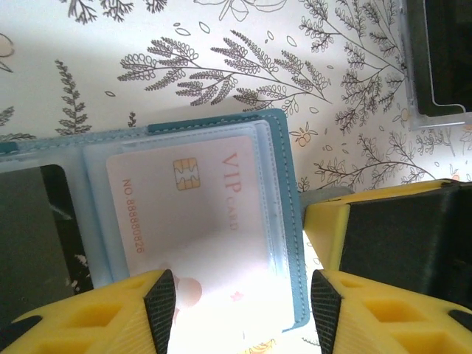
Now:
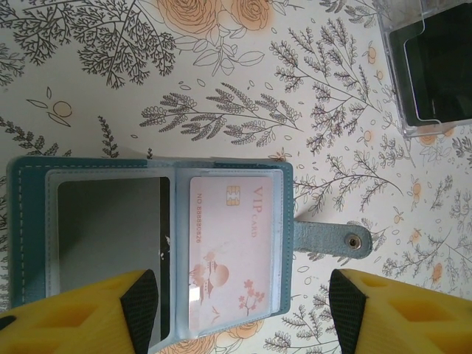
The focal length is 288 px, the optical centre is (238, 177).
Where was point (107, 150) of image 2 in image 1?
[69, 110]
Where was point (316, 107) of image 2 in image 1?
[348, 74]
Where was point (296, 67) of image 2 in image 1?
[325, 20]
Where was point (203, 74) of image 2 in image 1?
[207, 15]
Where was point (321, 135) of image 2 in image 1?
[353, 110]
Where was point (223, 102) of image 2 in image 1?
[233, 57]
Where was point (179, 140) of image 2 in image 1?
[174, 104]
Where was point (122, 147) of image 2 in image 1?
[92, 108]
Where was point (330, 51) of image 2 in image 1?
[366, 4]
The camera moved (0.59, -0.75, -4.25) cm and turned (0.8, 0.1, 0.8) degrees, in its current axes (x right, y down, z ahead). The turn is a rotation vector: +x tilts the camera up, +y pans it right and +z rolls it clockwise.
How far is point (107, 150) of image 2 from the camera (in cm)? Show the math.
Match in image 1: (69, 110)
Lens distortion: small
Without the rotation = (69, 110) rotated by (-0.8, -0.1, -0.8) degrees = (68, 117)
Shift in x = 68 - 107 = -39 px
Pixels from centre = 68 - 238 = -170 px
Depth = (focal length × move right - pixels from centre × move ahead) / shift = (288 × 0.59 - (-170) × (-4.25)) / (-39) = (169.92 - 722.5) / (-39) = -552.58 / (-39) = 14.2 cm
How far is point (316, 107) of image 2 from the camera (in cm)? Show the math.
Match in image 1: (348, 74)
Lens distortion: small
Without the rotation = (348, 74) rotated by (-0.8, -0.1, -0.8) degrees = (345, 77)
Shift in y = 77 - 107 = -30 px
Pixels from centre = 77 - 177 = -100 px
Depth = (focal length × move down - pixels from centre × move ahead) / shift = (288 × (-0.75) - (-100) × (-4.25)) / (-30) = (-216 - 425) / (-30) = -641 / (-30) = 21.4 cm
